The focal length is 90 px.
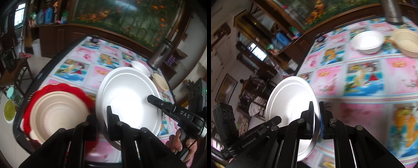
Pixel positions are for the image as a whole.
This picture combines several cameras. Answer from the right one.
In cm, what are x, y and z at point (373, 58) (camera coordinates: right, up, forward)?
(19.8, 8.5, 22.7)

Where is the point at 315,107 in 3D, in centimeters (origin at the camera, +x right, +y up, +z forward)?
(0.1, -2.7, 10.0)

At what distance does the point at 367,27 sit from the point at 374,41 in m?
0.179

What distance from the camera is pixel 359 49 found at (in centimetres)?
22.9

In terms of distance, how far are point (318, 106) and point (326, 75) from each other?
243 mm

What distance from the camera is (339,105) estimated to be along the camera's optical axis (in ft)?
0.748

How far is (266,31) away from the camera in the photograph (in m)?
1.681

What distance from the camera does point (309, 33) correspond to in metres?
1.289

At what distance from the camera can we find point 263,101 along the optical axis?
1.389m

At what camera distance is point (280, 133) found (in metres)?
0.064

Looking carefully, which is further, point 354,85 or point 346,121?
point 354,85

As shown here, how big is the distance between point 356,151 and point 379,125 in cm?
14.2

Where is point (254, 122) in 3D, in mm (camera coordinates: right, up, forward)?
(-2466, -1556, 2603)

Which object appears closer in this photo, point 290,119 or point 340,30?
point 290,119

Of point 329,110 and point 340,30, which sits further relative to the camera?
point 340,30

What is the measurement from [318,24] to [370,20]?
3.170 feet

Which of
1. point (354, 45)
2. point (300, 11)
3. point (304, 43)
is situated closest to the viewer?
point (354, 45)

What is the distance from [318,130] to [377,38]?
1.135 ft

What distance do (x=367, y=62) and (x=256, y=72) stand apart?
4.921 meters

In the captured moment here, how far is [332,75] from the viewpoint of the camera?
1.030 ft

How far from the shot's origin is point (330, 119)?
0.081m

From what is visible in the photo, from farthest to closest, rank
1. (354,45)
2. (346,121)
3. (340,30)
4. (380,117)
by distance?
(340,30) → (354,45) → (346,121) → (380,117)

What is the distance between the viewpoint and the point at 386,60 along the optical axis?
0.189m
